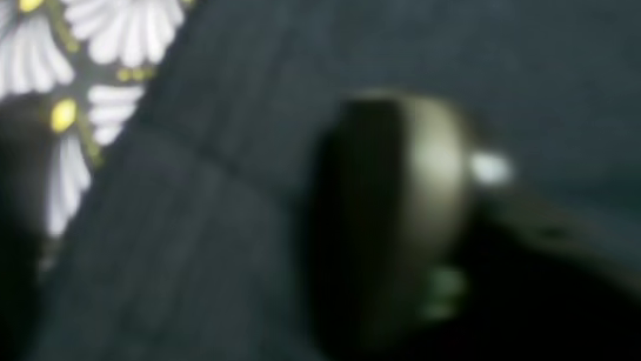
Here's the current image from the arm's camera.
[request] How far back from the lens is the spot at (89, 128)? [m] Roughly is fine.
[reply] 0.12 metres, roughly.
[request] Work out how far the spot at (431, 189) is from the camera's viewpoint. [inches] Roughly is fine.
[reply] About 3 inches.
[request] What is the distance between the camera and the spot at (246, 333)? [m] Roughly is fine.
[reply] Maybe 0.10 metres.
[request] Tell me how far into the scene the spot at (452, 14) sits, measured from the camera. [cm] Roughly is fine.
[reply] Looks like 14 centimetres.
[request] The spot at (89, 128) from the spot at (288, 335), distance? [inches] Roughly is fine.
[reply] approx 2 inches
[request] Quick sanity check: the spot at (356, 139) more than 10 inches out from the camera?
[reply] Nope
